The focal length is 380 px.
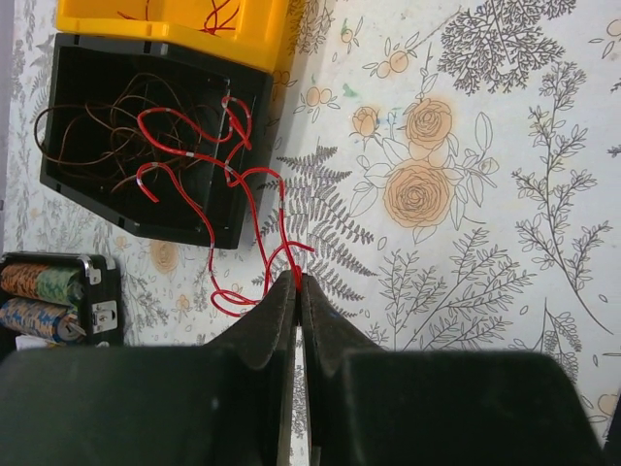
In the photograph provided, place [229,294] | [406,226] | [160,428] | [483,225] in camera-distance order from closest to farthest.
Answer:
[160,428]
[483,225]
[406,226]
[229,294]

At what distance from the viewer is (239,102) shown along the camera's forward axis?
24.2 cm

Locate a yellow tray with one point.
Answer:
[175, 19]

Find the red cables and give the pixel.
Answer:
(254, 180)

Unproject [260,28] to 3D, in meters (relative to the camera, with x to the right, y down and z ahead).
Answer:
(-0.026, -0.128, 0.233)

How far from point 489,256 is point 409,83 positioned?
0.109 m

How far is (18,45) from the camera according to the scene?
504 mm

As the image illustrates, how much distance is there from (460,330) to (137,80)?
315 millimetres

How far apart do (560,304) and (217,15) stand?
30.3 cm

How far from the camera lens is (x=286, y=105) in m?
0.271

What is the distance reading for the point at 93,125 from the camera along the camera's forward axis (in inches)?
12.50

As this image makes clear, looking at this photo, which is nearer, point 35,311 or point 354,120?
point 354,120

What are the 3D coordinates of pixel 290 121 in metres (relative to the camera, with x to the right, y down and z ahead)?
(-0.009, -0.081, 0.269)

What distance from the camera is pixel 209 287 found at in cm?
32.1

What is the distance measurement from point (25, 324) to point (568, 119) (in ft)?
1.689

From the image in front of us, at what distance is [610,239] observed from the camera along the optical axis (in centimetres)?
17.5

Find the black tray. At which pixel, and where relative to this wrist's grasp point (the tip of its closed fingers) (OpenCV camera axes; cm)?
(116, 204), offset (-13.3, -4.1, 12.5)

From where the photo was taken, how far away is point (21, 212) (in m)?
0.519

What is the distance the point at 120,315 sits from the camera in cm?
39.1

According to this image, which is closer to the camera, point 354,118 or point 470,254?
point 470,254

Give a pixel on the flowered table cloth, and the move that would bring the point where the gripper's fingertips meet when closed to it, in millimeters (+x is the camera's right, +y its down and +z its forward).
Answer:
(466, 243), offset (91, -14, 60)
